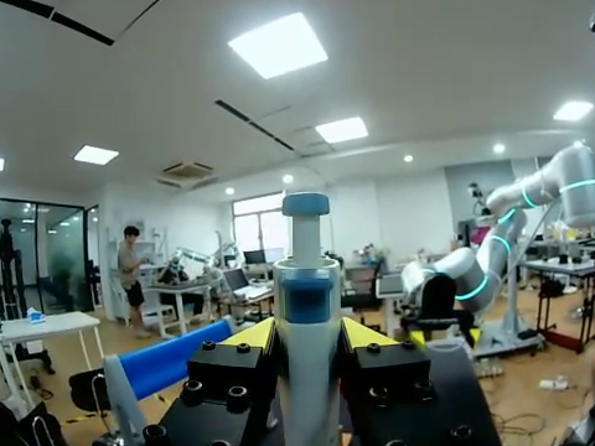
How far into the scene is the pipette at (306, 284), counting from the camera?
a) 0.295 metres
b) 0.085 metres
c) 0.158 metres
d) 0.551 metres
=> b
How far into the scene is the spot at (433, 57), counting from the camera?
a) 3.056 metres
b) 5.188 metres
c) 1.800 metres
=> c
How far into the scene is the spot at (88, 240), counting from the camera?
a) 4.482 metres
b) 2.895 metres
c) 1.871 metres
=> a
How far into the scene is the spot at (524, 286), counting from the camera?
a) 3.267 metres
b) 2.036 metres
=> a
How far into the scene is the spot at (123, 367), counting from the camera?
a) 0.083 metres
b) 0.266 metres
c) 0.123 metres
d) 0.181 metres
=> b
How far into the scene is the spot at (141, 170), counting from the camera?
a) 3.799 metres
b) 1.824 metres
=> a
